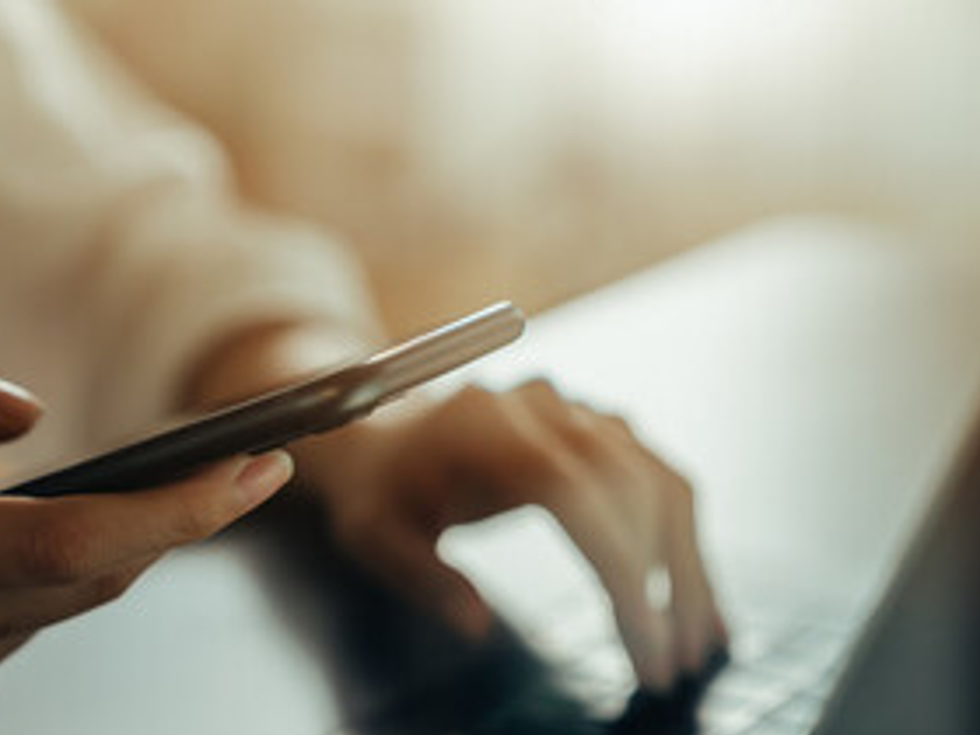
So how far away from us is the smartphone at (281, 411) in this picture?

Its depth is about 608 mm.

